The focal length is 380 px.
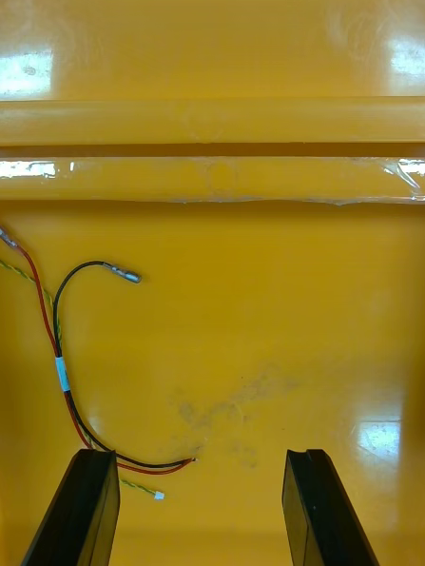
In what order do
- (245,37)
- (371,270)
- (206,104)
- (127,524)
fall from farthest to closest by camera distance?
1. (127,524)
2. (371,270)
3. (245,37)
4. (206,104)

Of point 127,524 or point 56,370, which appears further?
point 127,524

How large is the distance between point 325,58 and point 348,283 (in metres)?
0.115

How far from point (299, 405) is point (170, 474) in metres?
0.097

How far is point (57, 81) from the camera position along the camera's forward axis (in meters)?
0.183

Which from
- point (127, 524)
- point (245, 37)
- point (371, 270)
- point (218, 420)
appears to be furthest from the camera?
point (127, 524)

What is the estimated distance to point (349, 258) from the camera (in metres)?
0.208

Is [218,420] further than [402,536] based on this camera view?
No

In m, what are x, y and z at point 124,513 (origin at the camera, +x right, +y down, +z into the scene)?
(-0.061, 0.158, 0.256)

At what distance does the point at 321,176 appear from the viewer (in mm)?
133

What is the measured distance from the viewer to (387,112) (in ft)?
0.419

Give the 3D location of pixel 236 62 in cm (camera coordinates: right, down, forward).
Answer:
(1.2, -10.8, 18.1)

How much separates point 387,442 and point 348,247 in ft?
0.429

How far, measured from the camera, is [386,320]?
218mm

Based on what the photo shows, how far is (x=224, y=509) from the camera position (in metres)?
0.255

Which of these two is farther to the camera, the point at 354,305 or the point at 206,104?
the point at 354,305

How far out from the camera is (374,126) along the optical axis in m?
0.129

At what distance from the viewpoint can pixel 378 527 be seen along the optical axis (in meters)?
0.259

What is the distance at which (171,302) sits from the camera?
0.215 m

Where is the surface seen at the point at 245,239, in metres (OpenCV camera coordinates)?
(0.018, -0.024, 0.205)

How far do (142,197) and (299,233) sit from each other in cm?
10.0

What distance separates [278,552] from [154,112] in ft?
0.955

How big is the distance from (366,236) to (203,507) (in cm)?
20.5
